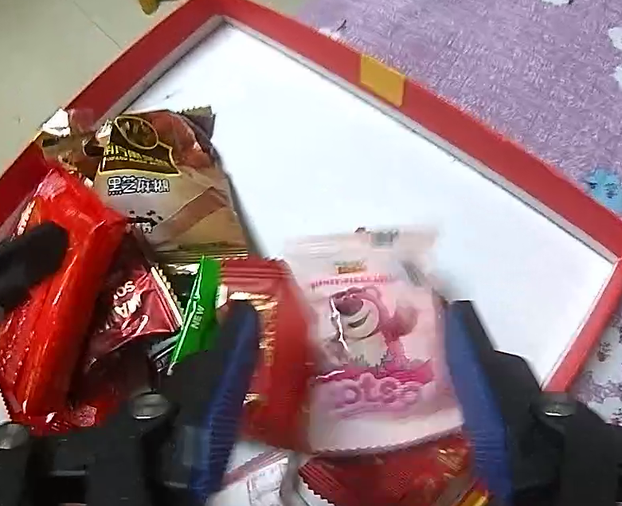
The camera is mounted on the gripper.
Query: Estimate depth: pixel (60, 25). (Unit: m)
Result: About 1.663 metres
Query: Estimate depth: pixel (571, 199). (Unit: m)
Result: About 0.173 metres
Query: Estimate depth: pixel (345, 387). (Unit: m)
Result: About 0.151 metres
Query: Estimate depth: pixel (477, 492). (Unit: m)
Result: About 0.142 metres
